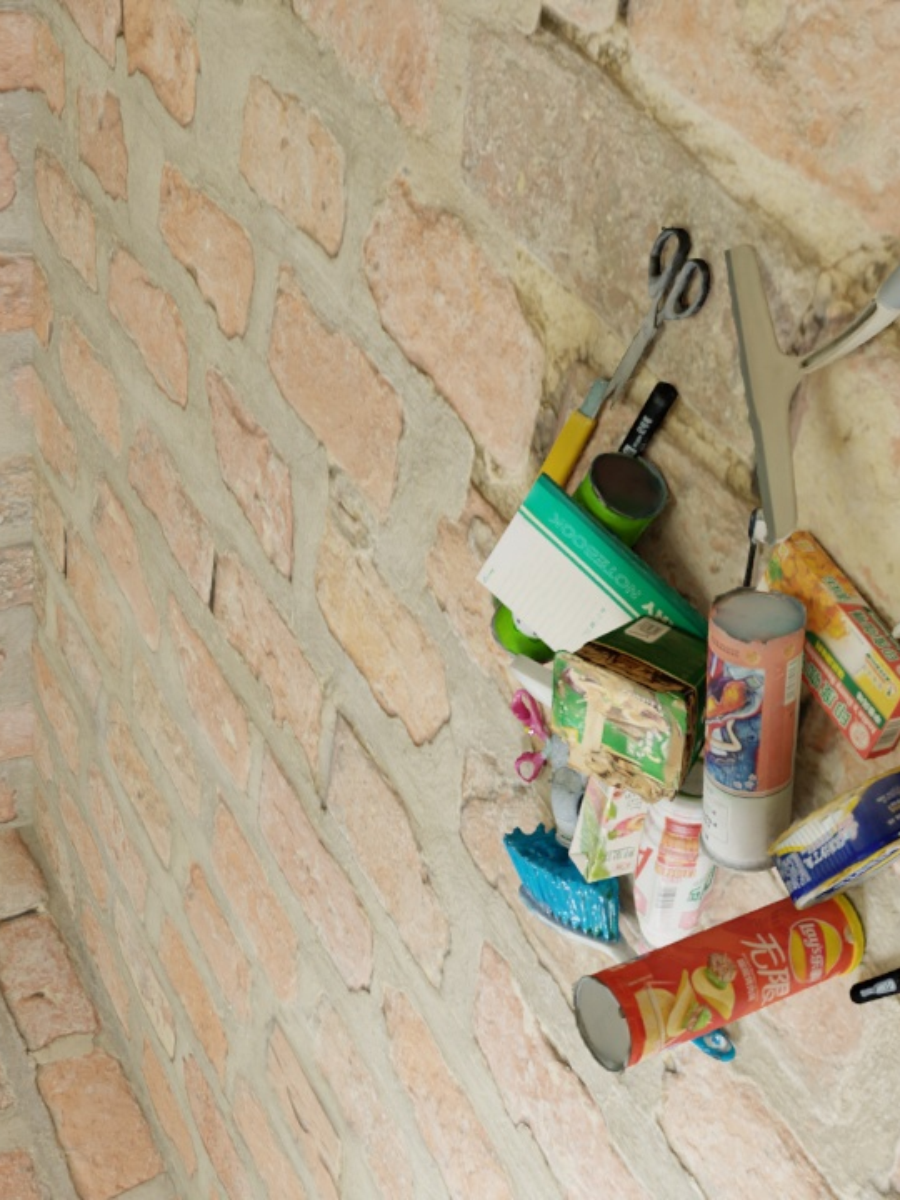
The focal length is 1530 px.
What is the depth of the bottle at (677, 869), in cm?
126.7
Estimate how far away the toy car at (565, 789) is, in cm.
140.5
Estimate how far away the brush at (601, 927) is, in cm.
138.2
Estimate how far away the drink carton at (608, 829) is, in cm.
134.4
